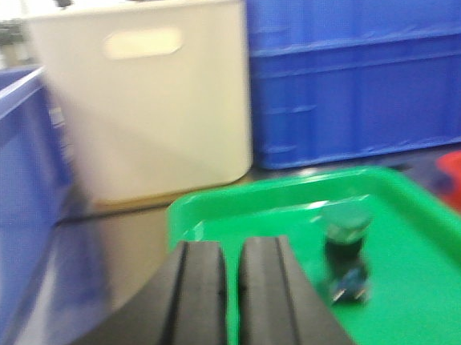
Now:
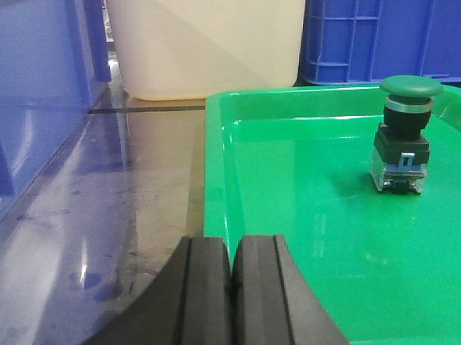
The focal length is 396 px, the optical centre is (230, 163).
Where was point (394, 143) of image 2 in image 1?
[336, 259]
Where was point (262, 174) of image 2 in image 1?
hidden
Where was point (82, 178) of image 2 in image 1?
[59, 314]
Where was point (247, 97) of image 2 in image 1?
[206, 198]
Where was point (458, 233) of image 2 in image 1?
[399, 339]
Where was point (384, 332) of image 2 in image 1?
out of view
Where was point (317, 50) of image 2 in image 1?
[266, 137]
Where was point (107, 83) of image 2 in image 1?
[71, 184]
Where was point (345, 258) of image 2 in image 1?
out of view
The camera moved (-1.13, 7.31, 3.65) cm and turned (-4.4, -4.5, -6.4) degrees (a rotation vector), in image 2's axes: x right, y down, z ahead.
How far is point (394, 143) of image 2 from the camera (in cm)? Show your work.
In image 1: (336, 259)
Lens distortion: small
With the camera's turn undone = (336, 259) rotated by (4.4, 4.5, 6.4) degrees = (358, 242)
Parallax in y = 242 - 143 = 99 px
Pixels from centre = 242 - 163 = 79 px
Depth = (focal length * move down - pixels from centre * move ahead) / parallax = (396 * 7.31 - 79 * 3.65) / 99 = (2894.76 - 288.35) / 99 = 2606.41 / 99 = 26.3 cm
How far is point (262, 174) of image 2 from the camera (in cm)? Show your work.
In image 1: hidden, so can't triangulate
Depth by eye ≈ 31.4 cm
